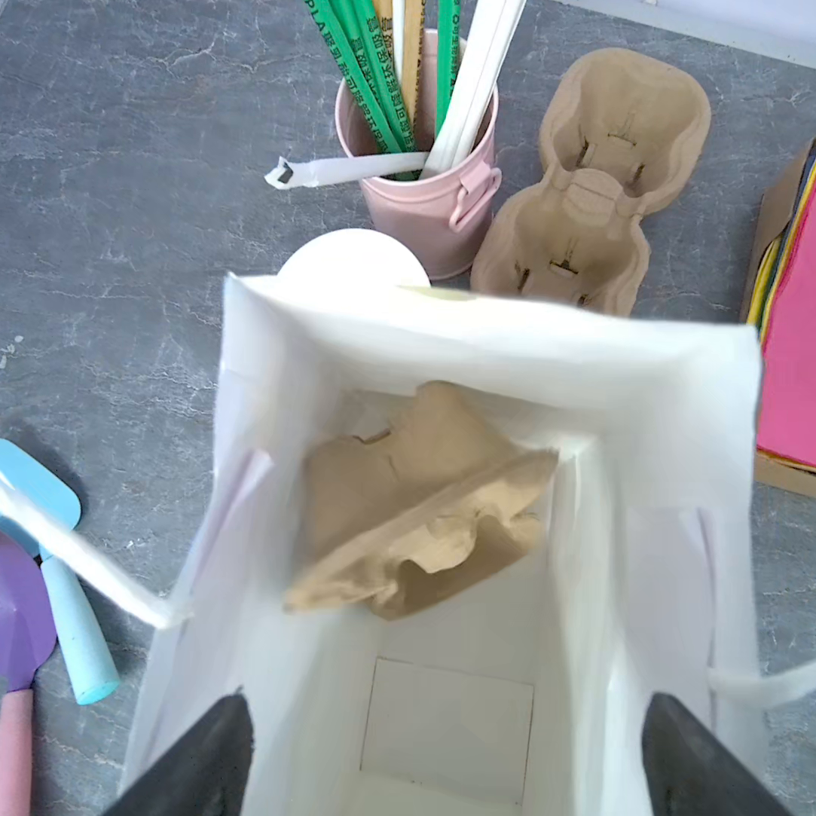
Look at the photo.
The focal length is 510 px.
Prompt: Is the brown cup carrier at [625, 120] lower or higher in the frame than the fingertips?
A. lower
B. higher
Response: B

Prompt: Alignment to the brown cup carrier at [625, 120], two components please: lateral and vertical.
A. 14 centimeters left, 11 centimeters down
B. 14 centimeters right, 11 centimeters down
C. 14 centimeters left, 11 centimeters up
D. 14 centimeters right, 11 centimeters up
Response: D

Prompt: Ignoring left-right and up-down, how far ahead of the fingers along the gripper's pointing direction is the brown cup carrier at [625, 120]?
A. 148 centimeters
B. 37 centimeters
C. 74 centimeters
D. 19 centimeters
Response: B

